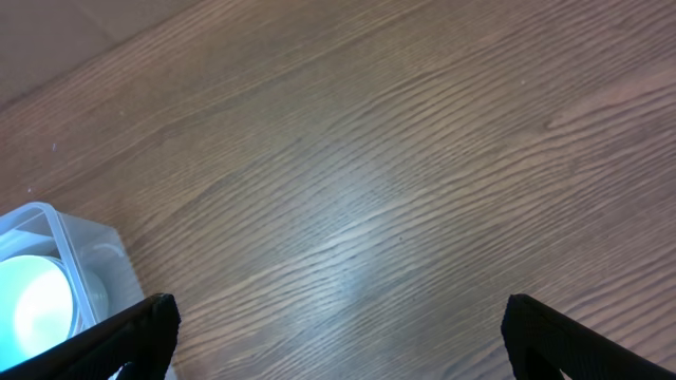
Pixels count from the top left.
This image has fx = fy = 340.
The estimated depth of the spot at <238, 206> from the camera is 15.5 inches.
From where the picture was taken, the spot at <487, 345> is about 12.9 inches away.
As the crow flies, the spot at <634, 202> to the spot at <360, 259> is 11.1 inches.
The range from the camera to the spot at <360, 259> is 14.3 inches.
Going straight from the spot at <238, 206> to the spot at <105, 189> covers 6.9 inches.
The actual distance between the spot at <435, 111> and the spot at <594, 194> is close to 7.2 inches.
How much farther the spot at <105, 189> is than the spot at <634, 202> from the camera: 3.1 inches.
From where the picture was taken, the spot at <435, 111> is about 15.5 inches away.
